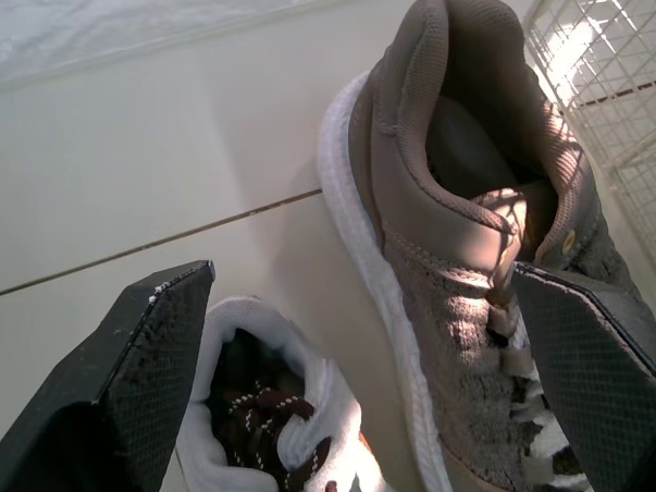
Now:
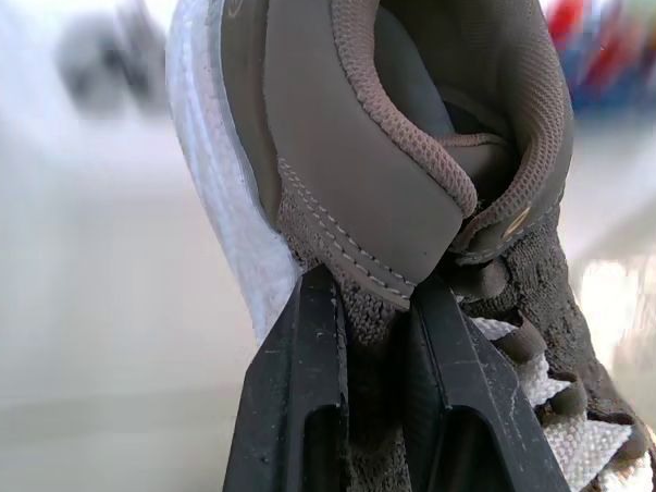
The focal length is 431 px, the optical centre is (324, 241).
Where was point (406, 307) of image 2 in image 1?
moved
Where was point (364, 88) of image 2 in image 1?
moved
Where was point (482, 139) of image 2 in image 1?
moved
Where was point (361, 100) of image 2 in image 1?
moved
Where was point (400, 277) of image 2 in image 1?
moved
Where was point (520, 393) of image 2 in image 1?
on the gripper
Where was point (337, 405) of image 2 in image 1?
on the gripper
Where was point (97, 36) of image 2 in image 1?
out of view
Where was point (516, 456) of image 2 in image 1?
on the gripper
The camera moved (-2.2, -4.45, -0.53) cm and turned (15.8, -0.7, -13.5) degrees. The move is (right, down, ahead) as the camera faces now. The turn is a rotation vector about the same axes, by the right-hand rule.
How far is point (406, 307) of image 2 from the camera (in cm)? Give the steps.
Match in image 1: it moved, so can't triangulate
Depth by eye ≈ 7.4 cm
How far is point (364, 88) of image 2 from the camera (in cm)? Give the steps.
Match in image 1: it moved, so can't triangulate
Depth by eye ≈ 6.8 cm
